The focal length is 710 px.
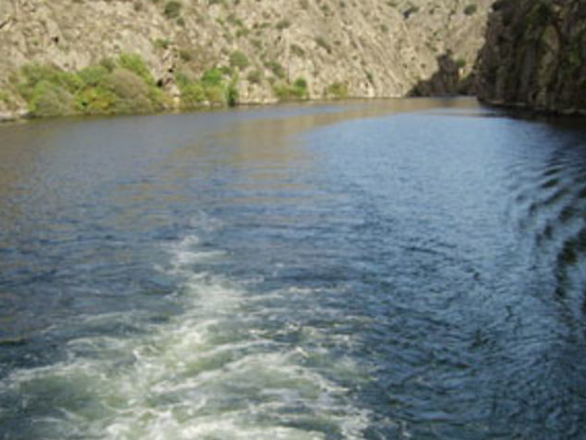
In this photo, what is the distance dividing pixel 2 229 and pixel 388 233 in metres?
13.4

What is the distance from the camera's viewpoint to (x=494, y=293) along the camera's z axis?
1757 centimetres

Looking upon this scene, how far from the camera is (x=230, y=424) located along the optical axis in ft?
36.6

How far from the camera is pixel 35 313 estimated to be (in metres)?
16.3

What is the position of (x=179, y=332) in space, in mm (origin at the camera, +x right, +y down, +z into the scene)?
(-2363, 2345, 14999)

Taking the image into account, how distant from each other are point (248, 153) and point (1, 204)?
2212cm

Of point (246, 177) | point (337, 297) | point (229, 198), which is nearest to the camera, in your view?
point (337, 297)

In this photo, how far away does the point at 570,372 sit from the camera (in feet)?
42.3

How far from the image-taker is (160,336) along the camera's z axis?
1479 cm

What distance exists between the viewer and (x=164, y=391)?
40.3 ft

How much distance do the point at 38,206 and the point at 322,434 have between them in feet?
71.4

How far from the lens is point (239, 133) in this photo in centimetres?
6759

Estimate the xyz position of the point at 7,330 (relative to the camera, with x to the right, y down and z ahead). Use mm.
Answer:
(-6029, 2331, 15197)

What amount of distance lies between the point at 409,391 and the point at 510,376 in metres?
1.96

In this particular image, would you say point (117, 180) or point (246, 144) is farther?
point (246, 144)

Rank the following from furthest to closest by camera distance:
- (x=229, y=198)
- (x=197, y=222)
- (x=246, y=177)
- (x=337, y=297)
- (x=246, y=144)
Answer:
1. (x=246, y=144)
2. (x=246, y=177)
3. (x=229, y=198)
4. (x=197, y=222)
5. (x=337, y=297)

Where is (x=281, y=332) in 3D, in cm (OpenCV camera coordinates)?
(-24, 235, 1499)

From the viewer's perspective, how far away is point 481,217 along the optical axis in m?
26.8

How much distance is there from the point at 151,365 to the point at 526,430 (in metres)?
6.67

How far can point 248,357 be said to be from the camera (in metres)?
13.7

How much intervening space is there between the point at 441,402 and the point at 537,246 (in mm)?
11515

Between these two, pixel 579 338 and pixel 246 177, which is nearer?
pixel 579 338

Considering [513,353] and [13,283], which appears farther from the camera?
[13,283]
